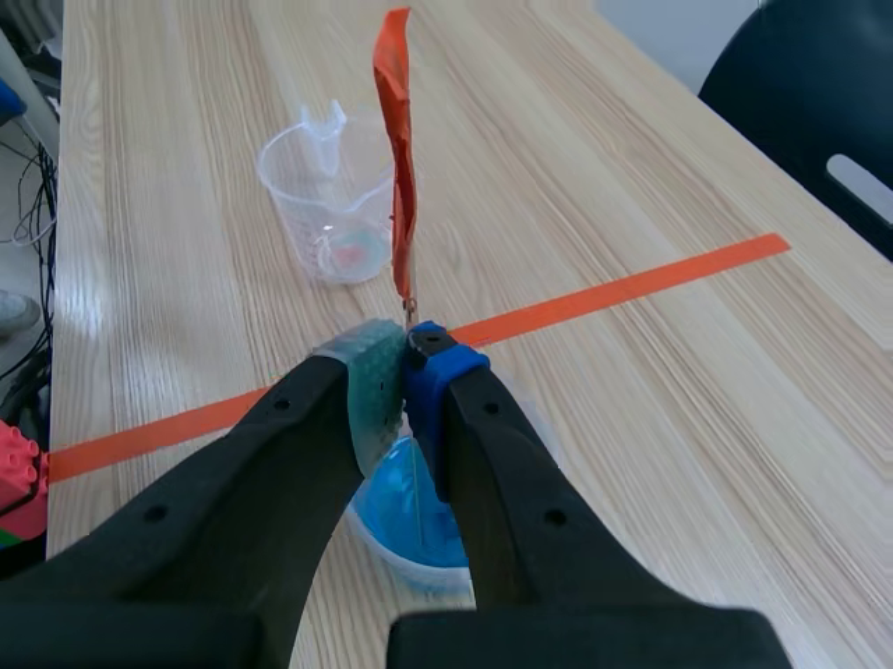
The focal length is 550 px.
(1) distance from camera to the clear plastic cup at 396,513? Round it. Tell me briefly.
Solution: Depth: 0.29 metres.
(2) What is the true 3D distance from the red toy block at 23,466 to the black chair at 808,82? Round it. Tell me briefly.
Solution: It's about 0.77 metres.
